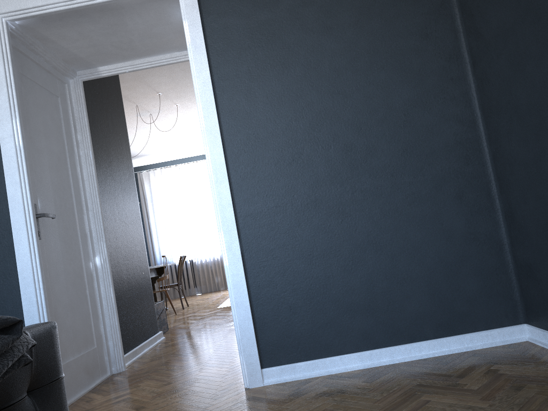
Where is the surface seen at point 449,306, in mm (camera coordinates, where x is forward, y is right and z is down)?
(2426, 899, 480)

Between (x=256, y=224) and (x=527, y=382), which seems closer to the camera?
(x=527, y=382)

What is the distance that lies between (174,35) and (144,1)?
48cm

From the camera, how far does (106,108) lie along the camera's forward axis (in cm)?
420

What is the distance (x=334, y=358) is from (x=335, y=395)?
36cm

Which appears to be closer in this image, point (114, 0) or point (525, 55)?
point (525, 55)

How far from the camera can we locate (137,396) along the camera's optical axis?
2.63 metres

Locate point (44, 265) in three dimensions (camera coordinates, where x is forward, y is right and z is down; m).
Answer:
(2.73, -1.32, 0.30)

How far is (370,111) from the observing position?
2.51 metres

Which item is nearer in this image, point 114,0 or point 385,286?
point 385,286

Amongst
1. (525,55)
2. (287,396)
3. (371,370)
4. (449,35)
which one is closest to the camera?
(525,55)

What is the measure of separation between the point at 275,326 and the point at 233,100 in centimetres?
121

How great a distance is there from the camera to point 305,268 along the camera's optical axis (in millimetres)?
2466

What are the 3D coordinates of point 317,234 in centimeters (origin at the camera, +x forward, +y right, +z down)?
(248, 23, 11)

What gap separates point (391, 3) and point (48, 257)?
2424 millimetres

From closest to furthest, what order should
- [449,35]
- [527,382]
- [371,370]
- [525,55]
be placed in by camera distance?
1. [527,382]
2. [525,55]
3. [371,370]
4. [449,35]

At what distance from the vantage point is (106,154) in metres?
4.01

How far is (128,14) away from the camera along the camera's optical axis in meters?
2.89

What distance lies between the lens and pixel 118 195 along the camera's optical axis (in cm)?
412

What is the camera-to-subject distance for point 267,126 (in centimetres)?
252

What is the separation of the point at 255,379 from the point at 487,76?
1.91m

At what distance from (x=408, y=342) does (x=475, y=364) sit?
0.35 meters

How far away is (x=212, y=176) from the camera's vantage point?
2.50 m
